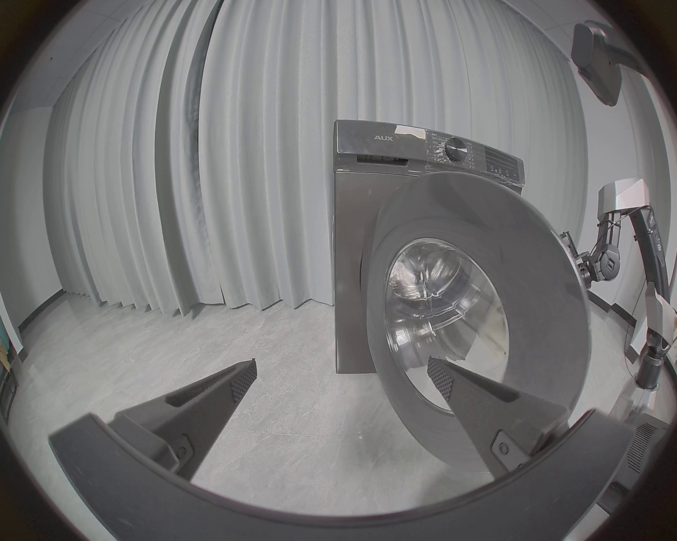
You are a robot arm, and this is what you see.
How far away from the viewer does the point at (366, 202) sit? In centimetres, please.
Answer:
41.3
How far away from the viewer does the point at (297, 144) sit? In centimetres, please.
Answer:
78.2
How far away from the viewer does the point at (322, 157) sit? In centimetres, please.
Answer:
77.9
How far away from the viewer does the point at (378, 144) sit? In centimetres, please.
Answer:
35.3
How far away from the viewer does the point at (406, 132) sit? In centimetres, please.
Answer:
34.6
How far away from the viewer does the point at (326, 326) sit? In centimetres, please.
Answer:
95.9
